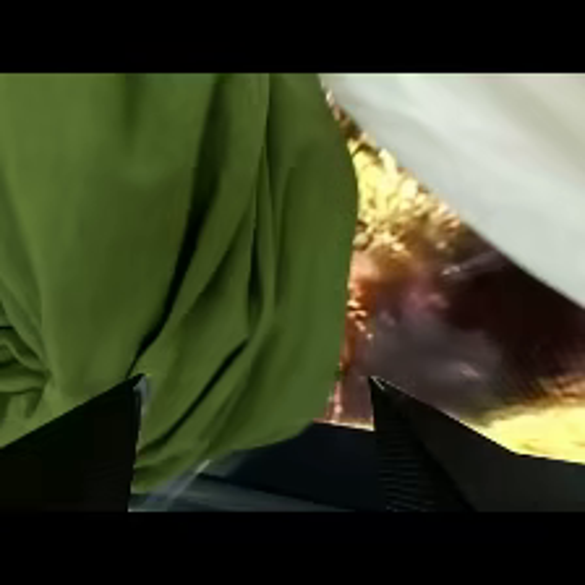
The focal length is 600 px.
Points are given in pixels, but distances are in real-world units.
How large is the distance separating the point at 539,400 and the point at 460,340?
3.2 cm

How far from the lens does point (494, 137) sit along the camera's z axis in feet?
0.621

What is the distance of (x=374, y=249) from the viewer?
208 mm

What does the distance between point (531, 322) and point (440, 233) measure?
0.042m

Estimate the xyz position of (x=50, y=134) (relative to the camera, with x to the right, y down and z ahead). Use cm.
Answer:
(-5.7, -5.3, 16.8)

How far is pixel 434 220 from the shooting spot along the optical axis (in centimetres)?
20.1

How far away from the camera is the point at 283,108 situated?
177 mm

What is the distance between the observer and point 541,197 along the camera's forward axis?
7.53 inches

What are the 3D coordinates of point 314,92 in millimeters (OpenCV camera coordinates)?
(18, -69, 180)

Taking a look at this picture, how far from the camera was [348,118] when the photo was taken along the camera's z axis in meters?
0.196

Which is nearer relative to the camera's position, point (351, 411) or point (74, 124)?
point (74, 124)

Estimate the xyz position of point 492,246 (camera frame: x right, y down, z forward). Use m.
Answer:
(0.078, -0.025, 0.197)

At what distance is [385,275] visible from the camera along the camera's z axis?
211mm

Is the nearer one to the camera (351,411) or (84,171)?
(84,171)

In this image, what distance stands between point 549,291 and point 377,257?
0.184 ft

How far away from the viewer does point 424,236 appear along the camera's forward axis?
0.667ft

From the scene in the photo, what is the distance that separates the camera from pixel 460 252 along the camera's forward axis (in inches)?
7.90

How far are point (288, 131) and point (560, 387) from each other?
12.2 centimetres

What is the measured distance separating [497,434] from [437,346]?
1.47 inches

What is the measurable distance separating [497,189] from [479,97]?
0.029 meters
